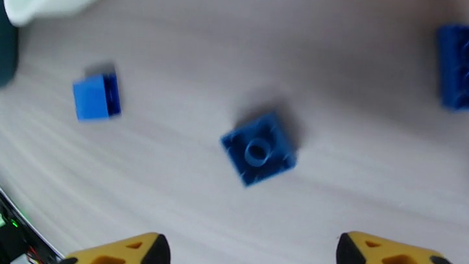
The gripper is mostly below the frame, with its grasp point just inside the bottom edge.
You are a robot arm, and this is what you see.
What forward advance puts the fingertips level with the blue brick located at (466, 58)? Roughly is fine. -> 2 inches
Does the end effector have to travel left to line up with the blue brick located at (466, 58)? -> No
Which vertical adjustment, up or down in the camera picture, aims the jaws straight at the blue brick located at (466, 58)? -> Up
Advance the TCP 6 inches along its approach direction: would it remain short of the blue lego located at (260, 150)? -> No
